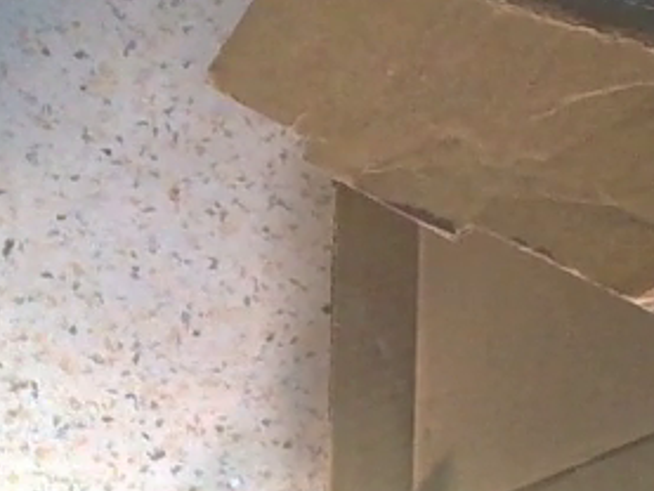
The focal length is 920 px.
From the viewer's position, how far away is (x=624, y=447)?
1.366 feet

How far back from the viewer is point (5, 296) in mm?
256

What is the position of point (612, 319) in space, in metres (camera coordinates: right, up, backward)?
(0.127, -0.033, -0.397)

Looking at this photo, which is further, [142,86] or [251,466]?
[251,466]

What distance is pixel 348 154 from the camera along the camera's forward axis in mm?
229

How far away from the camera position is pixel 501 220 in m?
0.191

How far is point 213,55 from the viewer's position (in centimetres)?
27.8

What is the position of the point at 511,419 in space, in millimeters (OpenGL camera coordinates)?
(74, -70, -365)

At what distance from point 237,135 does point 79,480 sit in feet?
0.358

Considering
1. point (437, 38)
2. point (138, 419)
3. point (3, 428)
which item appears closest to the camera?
point (437, 38)

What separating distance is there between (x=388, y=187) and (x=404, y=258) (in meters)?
0.112

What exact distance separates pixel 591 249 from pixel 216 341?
5.84 inches

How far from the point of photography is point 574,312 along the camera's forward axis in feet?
1.247

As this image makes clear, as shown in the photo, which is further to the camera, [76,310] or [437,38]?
[76,310]

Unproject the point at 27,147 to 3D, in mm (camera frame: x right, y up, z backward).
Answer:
(-77, 26, -254)

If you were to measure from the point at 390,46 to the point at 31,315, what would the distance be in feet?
0.395

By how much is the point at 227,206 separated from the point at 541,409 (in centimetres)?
16.8

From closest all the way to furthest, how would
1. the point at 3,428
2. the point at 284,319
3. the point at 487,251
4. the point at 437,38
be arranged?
1. the point at 437,38
2. the point at 3,428
3. the point at 284,319
4. the point at 487,251

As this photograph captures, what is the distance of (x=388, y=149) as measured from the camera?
220mm

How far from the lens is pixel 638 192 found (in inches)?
6.73

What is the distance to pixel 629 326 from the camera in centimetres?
40.5

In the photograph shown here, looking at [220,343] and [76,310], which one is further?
[220,343]
